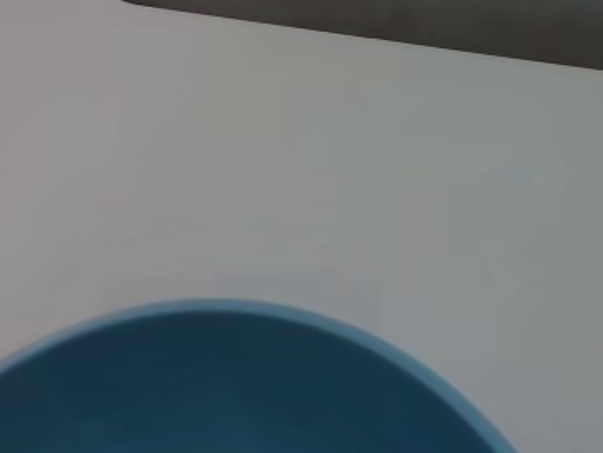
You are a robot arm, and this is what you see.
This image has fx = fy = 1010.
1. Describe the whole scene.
A plain, light grey surface fills most of the view, with a dark area beyond its edge at the top. At the bottom is part of a round blue object with a lighter blue rim and a darker blue interior. Nothing else is clearly visible.
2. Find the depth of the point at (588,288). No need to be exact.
About 40cm.
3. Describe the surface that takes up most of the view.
It is a plain, smooth, pale grey or off-white surface.
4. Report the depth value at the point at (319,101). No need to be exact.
Its depth is about 51cm.
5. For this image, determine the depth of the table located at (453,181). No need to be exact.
It's about 46cm away.
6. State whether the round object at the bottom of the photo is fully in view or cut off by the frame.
Cut off by the frame
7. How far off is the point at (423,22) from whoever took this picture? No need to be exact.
57cm, roughly.
